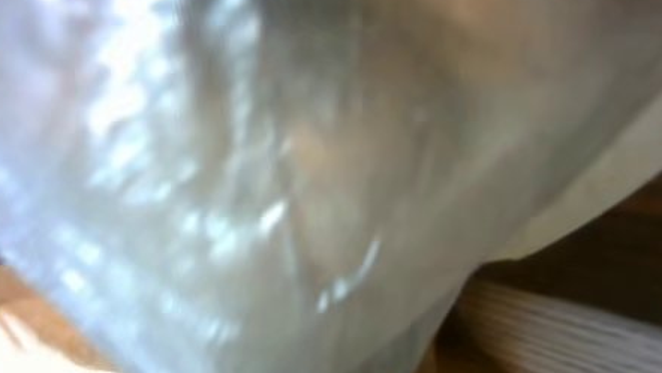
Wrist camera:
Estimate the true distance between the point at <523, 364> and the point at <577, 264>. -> 3.0 centimetres.
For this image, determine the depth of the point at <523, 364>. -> 9.7 centimetres.
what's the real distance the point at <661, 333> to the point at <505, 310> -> 2.8 centimetres.
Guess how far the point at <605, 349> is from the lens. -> 8.1 centimetres.
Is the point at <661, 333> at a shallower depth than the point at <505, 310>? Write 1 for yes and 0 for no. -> 1
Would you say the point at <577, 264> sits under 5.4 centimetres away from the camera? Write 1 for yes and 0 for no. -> 0
